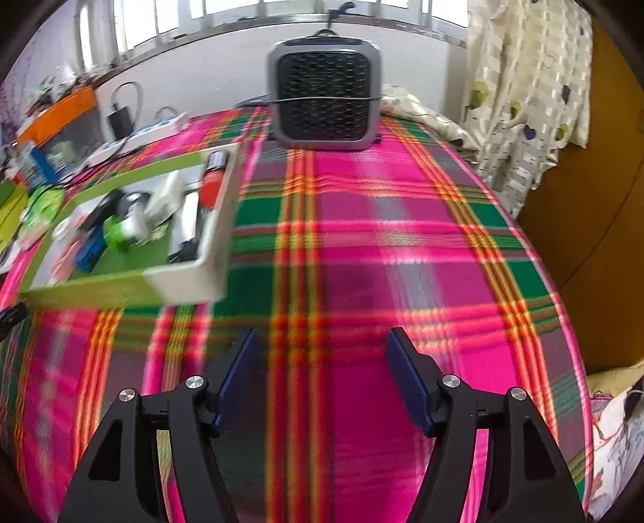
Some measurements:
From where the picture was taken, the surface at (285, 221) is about 18 centimeters away.
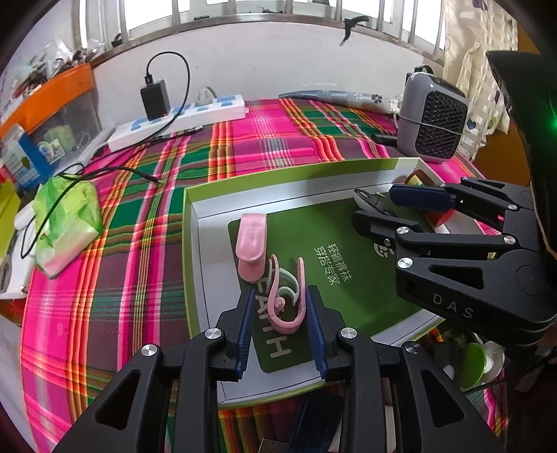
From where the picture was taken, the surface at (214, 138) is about 27 centimeters away.
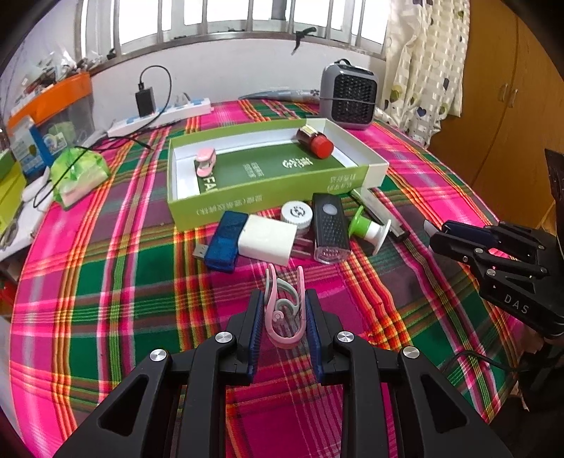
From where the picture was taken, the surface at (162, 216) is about 19 centimeters away.
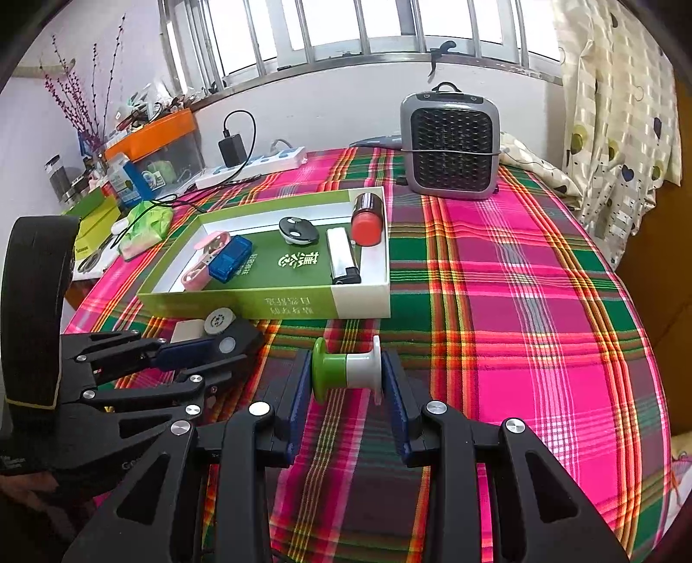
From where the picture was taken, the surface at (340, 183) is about 35 centimeters away.
